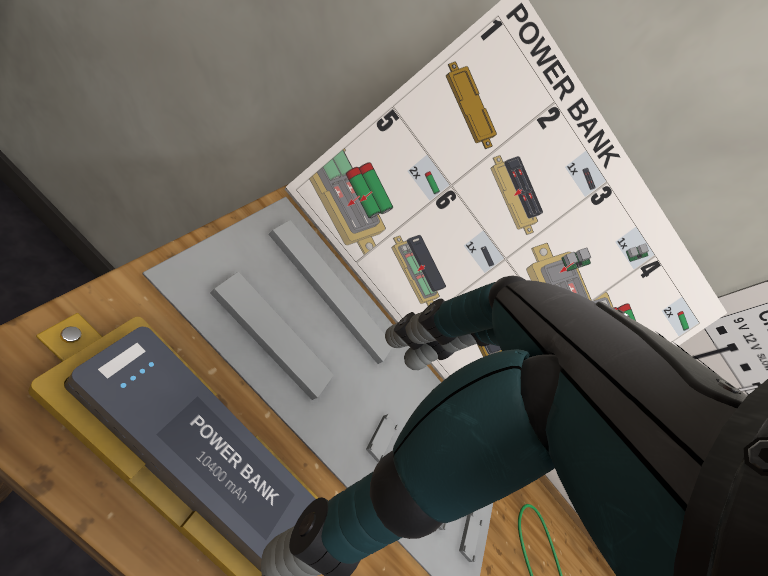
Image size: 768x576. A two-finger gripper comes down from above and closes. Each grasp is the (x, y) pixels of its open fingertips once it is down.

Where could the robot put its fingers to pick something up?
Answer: [[253, 357], [290, 320]]

